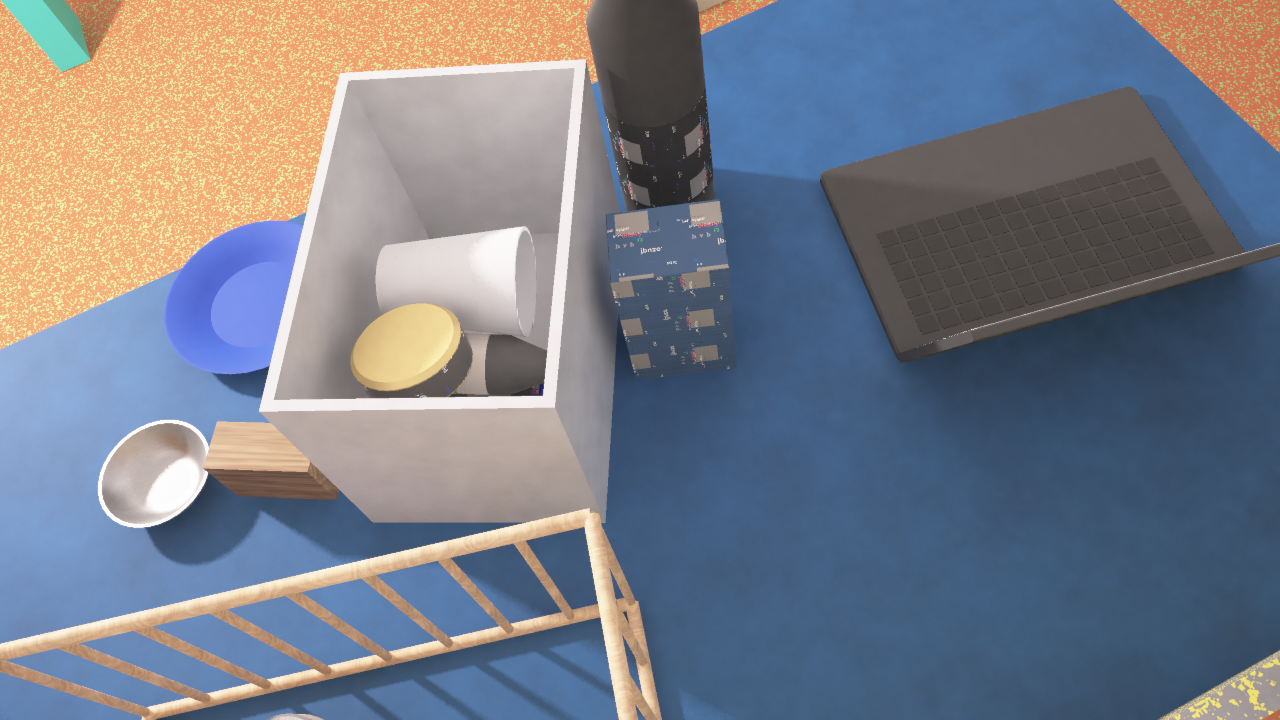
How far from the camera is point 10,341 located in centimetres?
212.8

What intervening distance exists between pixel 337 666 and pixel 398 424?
0.789ft

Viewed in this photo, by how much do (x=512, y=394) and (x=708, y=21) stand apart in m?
1.710

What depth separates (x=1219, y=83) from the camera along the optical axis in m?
2.075

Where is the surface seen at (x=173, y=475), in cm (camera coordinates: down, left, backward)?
(10.3, 41.5, -91.4)

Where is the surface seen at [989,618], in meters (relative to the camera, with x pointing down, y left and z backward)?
(0.195, -0.264, -0.777)

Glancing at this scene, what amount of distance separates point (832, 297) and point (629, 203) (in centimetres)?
20.8

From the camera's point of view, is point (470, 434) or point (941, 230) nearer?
point (470, 434)

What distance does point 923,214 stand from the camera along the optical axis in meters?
0.942

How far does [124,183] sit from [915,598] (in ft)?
6.948

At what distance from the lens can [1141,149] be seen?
3.108ft

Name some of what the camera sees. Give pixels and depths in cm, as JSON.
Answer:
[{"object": "plate", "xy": [233, 298], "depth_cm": 100.0}, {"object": "box", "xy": [672, 288], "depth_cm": 78.2}]

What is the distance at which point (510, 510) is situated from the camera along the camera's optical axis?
83.3 cm

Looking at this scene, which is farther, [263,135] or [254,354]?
[263,135]

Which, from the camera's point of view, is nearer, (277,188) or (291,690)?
(291,690)

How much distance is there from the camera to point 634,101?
819 mm

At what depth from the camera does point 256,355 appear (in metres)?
0.956

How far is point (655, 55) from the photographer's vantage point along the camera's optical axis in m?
0.775
